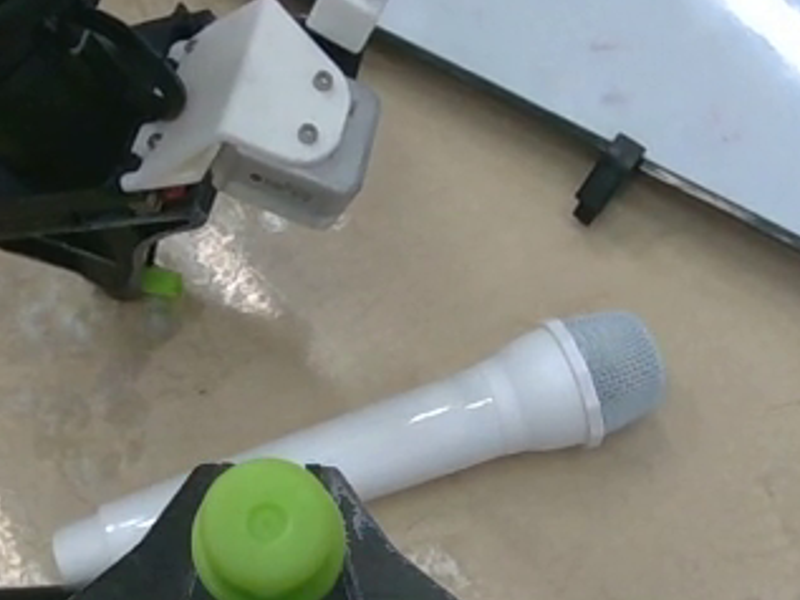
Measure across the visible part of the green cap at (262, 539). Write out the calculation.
Real span ≈ 1.5 cm
Edges: (193, 539), (347, 539)
Apparent span = 347 - 193 = 154 px
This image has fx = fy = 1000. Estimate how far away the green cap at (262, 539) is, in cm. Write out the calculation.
Distance = focal length × real span / apparent span = 1000 × 1.5 / 154 = 9.7 cm
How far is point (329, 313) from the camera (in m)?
0.422
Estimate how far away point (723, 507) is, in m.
0.369
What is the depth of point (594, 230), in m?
0.423
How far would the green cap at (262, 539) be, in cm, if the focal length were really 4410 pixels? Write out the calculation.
Distance = focal length × real span / apparent span = 4410 × 1.5 / 154 = 43.0 cm
